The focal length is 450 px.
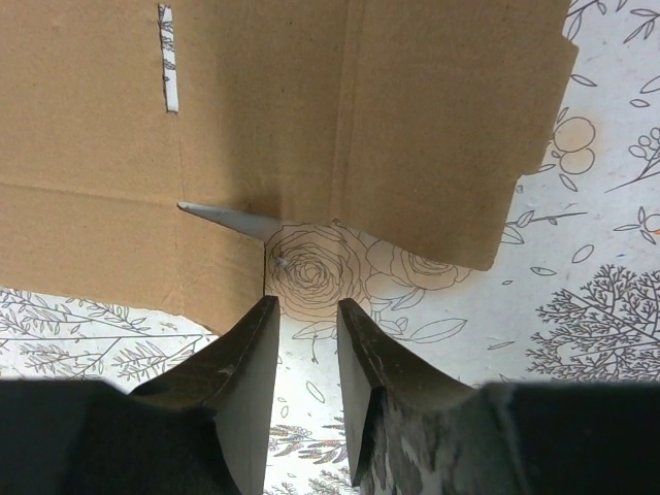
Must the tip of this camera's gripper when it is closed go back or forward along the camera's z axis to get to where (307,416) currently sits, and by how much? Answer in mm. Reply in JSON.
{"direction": "forward", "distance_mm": 43}

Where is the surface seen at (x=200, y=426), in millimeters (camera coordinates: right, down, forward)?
(-15, 20, 49)

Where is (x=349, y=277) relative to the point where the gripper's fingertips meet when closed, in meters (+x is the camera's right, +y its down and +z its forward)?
(0.014, -0.009, 0.008)

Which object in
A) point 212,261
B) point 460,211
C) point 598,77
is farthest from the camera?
point 212,261

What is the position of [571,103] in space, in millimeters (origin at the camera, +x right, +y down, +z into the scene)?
(64, -38, 122)

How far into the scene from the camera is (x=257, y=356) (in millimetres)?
97

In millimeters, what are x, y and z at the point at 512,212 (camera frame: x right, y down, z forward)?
(55, -10, 138)

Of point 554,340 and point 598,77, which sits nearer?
point 598,77

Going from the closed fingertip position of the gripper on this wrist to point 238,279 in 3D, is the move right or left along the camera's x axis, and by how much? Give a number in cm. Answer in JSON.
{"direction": "left", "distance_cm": 2.5}

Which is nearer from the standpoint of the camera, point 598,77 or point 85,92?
point 598,77

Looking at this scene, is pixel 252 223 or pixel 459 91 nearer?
pixel 459 91

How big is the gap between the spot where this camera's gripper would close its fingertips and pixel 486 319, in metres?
0.062

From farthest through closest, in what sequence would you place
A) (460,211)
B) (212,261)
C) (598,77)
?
(212,261) > (460,211) > (598,77)

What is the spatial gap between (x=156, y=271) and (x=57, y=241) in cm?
4.2

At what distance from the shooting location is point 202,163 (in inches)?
5.70

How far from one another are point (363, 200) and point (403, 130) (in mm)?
25

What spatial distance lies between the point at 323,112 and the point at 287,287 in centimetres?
6.4

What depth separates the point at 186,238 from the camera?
0.522 ft

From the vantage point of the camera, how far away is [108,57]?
0.134 m

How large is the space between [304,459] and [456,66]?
176mm

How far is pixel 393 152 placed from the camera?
0.441 ft

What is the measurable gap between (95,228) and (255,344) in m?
0.101

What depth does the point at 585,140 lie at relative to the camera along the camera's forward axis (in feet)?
0.412

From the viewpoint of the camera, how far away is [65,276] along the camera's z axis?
0.580ft

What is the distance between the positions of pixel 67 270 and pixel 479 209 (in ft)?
0.517

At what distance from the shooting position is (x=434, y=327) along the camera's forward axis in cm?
16.1

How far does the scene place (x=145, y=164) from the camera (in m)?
0.148
